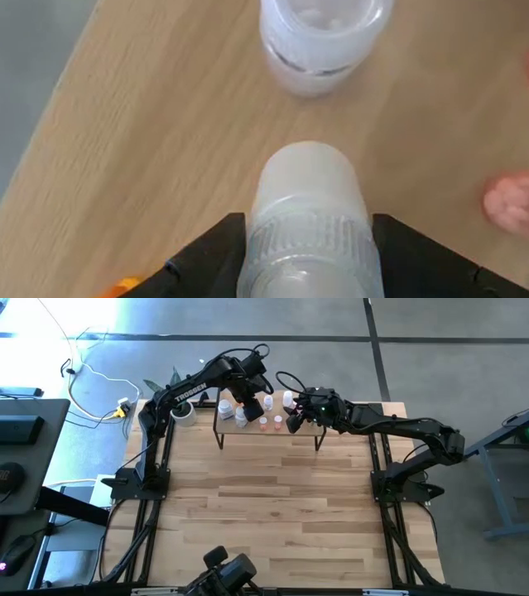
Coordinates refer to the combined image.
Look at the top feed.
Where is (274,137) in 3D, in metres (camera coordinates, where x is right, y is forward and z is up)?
(0.004, 0.152, 0.004)

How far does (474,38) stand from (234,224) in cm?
11.6

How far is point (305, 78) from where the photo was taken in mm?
125

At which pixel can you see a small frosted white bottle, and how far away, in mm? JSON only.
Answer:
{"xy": [309, 250], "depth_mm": 87}

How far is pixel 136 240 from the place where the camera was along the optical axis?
15.7 cm

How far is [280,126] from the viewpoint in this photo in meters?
0.15

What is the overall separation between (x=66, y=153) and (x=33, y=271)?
47 mm

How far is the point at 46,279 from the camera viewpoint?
15.8 cm

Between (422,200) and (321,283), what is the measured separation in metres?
0.08

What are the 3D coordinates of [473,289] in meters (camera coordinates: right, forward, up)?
(0.034, 0.064, -0.023)

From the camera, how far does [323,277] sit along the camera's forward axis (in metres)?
0.09

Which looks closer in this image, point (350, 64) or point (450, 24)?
point (350, 64)

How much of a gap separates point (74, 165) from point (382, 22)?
12.4 centimetres

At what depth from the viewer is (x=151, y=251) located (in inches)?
6.17

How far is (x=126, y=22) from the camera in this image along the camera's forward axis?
0.522 ft

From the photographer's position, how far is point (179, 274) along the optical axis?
0.07 meters

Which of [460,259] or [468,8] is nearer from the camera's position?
[460,259]

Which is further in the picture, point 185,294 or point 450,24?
point 450,24
